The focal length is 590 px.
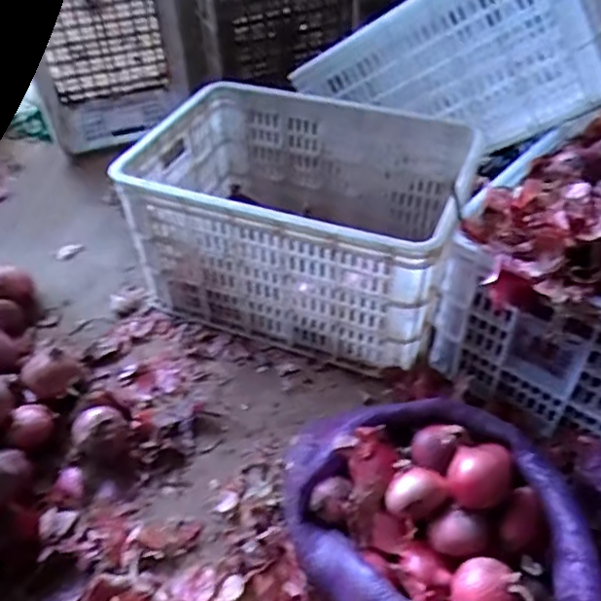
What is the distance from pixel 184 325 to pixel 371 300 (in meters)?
0.387

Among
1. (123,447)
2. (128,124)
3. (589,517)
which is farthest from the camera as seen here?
(128,124)

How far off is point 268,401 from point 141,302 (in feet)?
1.169

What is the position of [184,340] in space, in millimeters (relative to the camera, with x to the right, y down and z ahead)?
(-211, 73, 1071)

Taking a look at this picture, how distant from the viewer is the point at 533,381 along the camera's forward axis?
2.784 ft

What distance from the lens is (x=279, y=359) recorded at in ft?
3.362

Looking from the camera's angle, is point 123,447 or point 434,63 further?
point 434,63

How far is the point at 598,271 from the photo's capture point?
0.673 metres

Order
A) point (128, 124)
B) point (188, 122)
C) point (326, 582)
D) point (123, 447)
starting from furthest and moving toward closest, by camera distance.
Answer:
1. point (128, 124)
2. point (188, 122)
3. point (123, 447)
4. point (326, 582)

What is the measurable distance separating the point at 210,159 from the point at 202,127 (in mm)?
73

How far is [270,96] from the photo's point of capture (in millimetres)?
1150

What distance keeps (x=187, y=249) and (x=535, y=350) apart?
56.7 cm

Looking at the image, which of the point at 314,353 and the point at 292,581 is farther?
the point at 314,353

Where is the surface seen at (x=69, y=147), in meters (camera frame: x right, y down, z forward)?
(-0.619, -0.411, 1.580)

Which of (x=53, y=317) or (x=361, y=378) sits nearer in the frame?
(x=361, y=378)

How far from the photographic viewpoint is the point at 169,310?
3.663 ft

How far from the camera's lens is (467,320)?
2.835ft

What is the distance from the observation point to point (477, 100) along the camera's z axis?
3.504 feet

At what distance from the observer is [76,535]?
78.8 centimetres

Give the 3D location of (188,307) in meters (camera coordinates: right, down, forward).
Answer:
(-0.210, 0.014, 1.100)

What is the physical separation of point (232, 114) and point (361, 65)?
0.899 ft

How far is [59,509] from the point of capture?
0.816 metres

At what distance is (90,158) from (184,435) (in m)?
1.047
